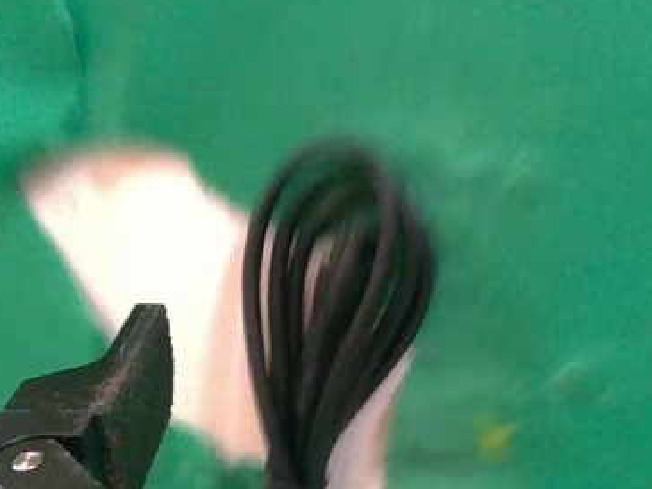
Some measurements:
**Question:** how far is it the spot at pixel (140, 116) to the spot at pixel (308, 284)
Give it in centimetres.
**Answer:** 8.9 centimetres

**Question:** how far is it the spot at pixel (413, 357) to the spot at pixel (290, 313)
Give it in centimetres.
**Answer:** 4.4 centimetres

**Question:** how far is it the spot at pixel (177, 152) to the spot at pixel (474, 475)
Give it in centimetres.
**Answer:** 15.4 centimetres

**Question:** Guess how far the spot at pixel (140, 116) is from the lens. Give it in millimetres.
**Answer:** 290 millimetres

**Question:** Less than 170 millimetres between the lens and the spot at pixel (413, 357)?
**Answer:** no

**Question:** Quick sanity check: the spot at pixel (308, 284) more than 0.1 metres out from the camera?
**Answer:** yes

